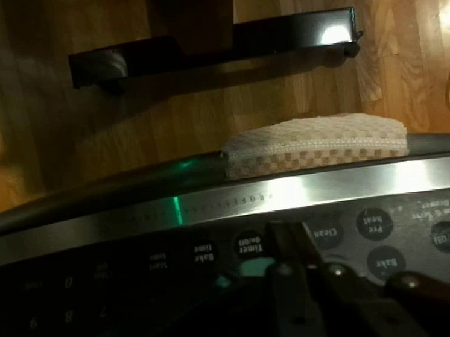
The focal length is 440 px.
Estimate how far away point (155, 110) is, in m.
1.109
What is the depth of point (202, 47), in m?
0.896
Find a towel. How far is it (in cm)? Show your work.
Location: (319, 145)
Edge pixels: (224, 155), (406, 129)
Size in pixels = sqrt((406 - 224)**2 + (155 - 129)**2) = 184 px
Real size ~ 15.8 cm
Distance from the camera = focal length * real size / size in pixels = 440 * 15.8 / 184 = 37.8 cm
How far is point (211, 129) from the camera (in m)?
1.105
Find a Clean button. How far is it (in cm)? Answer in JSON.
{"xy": [325, 234], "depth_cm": 23.6}
